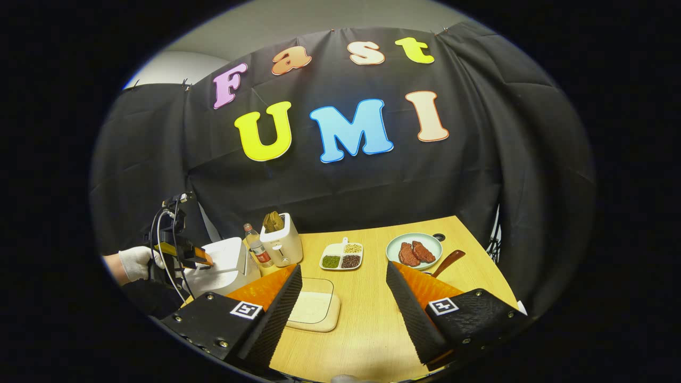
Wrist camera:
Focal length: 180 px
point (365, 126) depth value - 70 cm
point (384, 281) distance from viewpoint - 44 cm
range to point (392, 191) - 78 cm
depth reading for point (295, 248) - 58 cm
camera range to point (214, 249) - 46 cm
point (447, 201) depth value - 76 cm
